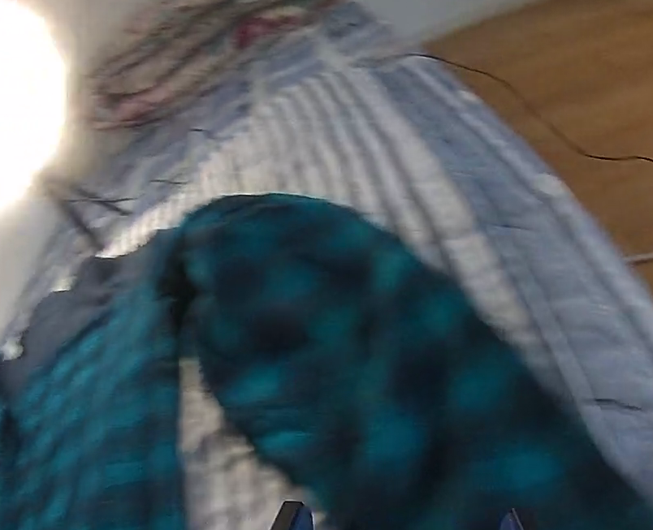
**Compute the norm of the vector from the spot at pixel x=436, y=394 to the spot at pixel x=283, y=258. Measure in cm. Leave out the unit.**
16.4

**does the camera sit more than 40 centimetres from the spot at pixel x=447, y=506**
no

**How distant is the spot at pixel x=34, y=200 from the spot at pixel x=447, y=506 (cm)? Leave out the unit.**
144.7

**What's the range from the camera to the spot at pixel x=459, y=112 (cm)? Leave out the unit.**
44.9

